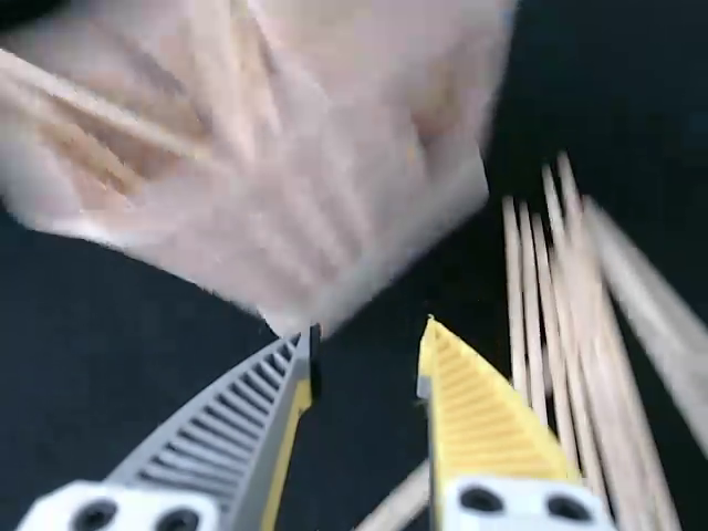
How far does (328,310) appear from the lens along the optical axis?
0.852 ft

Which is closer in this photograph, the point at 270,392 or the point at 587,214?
the point at 270,392

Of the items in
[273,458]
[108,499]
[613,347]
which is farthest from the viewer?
[613,347]

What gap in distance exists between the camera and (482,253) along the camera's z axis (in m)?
0.256

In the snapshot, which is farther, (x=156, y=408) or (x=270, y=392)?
(x=156, y=408)

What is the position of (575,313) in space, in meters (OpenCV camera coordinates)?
(0.106, 0.023, 0.239)

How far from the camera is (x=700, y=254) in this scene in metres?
0.233

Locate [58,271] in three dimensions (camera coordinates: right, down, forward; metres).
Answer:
(-0.176, 0.003, 0.300)

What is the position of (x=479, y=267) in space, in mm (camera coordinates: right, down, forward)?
(65, 0, 254)

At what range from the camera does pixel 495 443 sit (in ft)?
0.285

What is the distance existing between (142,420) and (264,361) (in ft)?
0.607

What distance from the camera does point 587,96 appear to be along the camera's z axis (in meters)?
0.271

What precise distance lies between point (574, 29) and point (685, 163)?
10.1 centimetres

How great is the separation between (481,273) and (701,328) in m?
0.099

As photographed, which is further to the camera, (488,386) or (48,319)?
(48,319)

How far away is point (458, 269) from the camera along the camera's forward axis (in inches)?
10.08

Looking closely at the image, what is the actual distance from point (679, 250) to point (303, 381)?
0.209 meters

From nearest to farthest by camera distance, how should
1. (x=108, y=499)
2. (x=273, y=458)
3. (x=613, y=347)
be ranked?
(x=108, y=499) → (x=273, y=458) → (x=613, y=347)

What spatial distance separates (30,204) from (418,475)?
0.290 meters

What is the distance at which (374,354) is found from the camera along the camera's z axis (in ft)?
0.810

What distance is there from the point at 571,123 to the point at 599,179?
1.40 inches

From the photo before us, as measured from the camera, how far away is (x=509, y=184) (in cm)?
26.4

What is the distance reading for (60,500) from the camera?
0.231 ft
